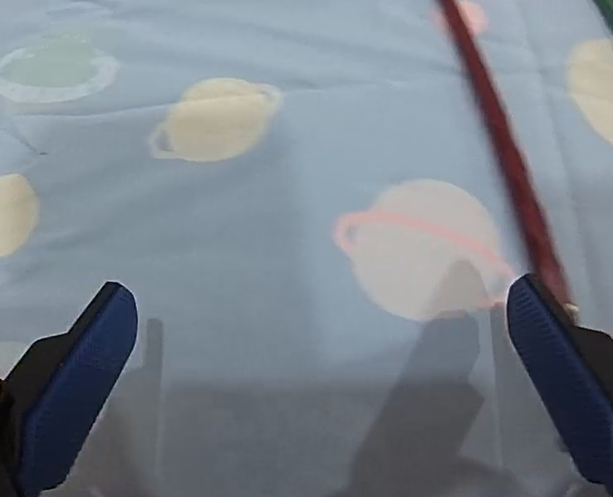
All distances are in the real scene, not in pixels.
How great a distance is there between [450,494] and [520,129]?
4.33 inches

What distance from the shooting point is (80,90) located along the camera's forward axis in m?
0.178

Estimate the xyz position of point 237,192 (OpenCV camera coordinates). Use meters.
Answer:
(-0.021, -0.017, 0.155)

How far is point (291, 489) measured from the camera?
0.414ft

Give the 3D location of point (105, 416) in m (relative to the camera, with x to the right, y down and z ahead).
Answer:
(-0.058, 0.052, 0.138)

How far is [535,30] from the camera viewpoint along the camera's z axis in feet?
0.518

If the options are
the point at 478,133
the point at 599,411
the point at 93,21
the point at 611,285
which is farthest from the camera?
the point at 93,21

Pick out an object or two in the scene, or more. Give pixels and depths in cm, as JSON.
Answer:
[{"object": "red chopstick", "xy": [477, 81], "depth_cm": 15.3}]

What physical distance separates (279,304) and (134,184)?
0.063m

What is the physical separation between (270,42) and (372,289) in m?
0.096

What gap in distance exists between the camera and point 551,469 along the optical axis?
0.117 m

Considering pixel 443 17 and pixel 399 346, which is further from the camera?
pixel 443 17

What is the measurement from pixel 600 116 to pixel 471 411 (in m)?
0.102

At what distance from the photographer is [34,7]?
201 millimetres

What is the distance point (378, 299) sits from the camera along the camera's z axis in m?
0.139

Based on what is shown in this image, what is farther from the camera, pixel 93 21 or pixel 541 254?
pixel 93 21

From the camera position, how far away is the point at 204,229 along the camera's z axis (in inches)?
6.02

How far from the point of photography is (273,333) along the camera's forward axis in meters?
0.140
